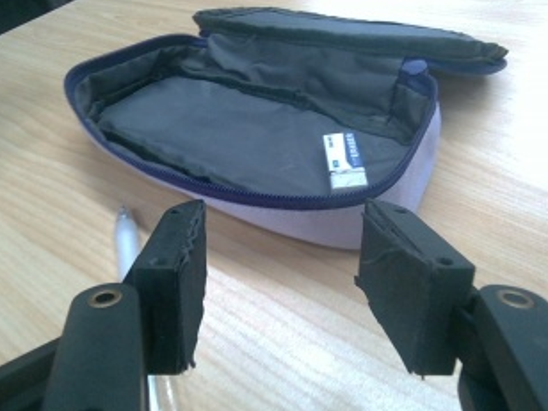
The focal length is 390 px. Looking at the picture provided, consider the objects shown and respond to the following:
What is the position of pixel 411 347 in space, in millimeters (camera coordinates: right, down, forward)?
(27, 28, 77)

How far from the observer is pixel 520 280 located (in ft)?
0.554

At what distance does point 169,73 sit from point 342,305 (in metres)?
0.225

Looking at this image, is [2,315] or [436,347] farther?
[2,315]

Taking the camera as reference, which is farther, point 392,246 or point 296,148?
point 296,148

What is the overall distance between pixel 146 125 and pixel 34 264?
10.7 cm

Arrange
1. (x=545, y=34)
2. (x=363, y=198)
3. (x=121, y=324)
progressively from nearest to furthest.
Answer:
(x=121, y=324) → (x=363, y=198) → (x=545, y=34)

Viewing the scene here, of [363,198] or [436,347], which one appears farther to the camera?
[363,198]

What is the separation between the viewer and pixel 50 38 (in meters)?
0.399

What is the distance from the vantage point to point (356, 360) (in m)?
0.150

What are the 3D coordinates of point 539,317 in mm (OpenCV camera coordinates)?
(42, 18, 64)

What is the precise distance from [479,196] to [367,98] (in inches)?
3.37

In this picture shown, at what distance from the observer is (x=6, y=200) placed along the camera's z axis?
0.228 meters

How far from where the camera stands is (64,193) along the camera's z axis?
0.749 ft

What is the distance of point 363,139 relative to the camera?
228mm

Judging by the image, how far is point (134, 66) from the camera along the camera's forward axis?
0.885ft

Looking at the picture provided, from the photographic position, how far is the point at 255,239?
194 millimetres

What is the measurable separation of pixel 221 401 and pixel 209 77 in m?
0.219

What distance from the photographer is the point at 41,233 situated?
0.207 meters

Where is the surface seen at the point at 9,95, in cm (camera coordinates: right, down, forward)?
(-22.8, -9.5, 32.0)

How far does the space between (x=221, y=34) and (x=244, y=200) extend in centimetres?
18.2

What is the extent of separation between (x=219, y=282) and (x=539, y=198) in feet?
0.534

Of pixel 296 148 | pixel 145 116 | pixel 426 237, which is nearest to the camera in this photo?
pixel 426 237
